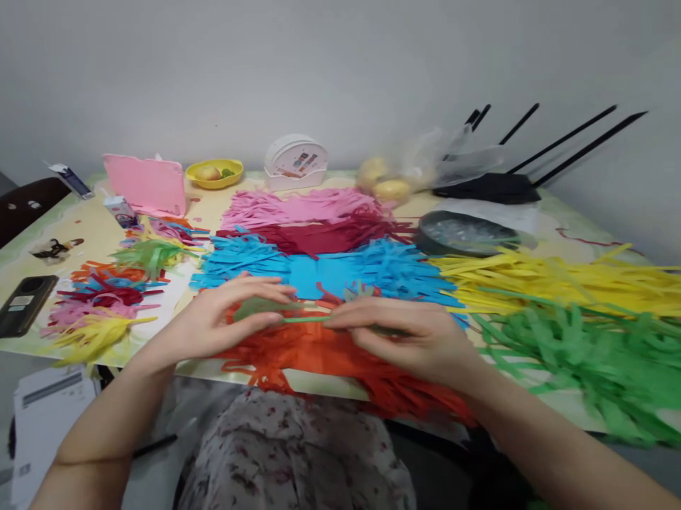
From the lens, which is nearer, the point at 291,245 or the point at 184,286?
the point at 184,286

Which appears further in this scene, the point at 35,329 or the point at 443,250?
the point at 443,250

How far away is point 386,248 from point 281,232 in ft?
0.72

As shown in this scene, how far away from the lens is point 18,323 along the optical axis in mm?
206

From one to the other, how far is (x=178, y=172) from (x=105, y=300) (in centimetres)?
40.7

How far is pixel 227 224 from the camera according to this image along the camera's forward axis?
54.0 cm

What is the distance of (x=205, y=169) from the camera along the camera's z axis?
0.60 m

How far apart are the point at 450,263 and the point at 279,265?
33.2 cm

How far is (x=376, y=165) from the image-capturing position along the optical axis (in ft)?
2.32

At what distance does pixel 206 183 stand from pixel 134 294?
50.3 centimetres

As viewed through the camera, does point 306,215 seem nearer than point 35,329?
No

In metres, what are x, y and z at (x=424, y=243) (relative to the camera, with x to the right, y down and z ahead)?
(0.159, -0.031, 0.612)

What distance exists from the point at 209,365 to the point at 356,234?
1.485 feet

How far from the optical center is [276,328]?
1.204 ft

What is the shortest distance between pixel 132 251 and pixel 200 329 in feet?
1.27

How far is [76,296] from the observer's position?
0.27 metres

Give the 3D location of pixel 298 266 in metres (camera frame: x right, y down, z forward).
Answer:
(-0.083, 0.031, 0.485)

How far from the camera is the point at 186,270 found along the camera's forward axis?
1.327ft

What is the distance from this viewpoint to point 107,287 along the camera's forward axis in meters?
0.28

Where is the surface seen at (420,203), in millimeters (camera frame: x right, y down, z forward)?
(188, -183, 765)

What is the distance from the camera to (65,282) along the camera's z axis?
0.965 feet
